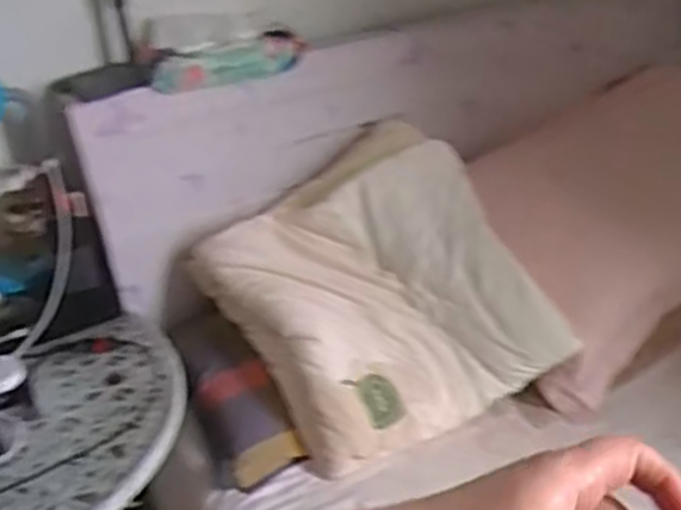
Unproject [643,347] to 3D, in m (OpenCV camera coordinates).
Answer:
(0.476, 0.145, 1.354)

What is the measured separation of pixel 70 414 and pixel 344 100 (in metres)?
0.67

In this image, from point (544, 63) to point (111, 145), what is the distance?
826 mm

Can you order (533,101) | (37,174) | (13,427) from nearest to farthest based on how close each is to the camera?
(13,427) < (37,174) < (533,101)

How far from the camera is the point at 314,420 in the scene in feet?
4.11

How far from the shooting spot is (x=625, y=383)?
133.6 centimetres

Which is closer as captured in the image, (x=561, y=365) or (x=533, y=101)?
(x=561, y=365)

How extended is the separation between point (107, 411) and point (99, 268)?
0.23 m

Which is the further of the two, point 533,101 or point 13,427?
point 533,101

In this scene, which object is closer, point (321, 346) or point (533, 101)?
point (321, 346)

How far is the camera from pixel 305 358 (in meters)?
1.23

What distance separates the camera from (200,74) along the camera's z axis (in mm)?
1321

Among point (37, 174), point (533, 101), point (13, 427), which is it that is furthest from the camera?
point (533, 101)

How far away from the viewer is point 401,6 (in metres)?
1.50

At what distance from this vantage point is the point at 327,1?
4.671 ft

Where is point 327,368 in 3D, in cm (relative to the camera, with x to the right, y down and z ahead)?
(-1.8, 15.8, 121.3)

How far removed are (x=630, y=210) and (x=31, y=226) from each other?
1021 millimetres

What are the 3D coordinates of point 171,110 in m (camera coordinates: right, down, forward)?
(-0.254, -0.217, 1.320)

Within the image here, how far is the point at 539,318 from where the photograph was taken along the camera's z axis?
1284 millimetres

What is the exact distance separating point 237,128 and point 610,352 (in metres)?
0.68

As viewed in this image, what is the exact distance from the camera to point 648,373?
1.36 metres

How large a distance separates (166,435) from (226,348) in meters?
0.28

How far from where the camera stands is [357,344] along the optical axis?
123.7 centimetres
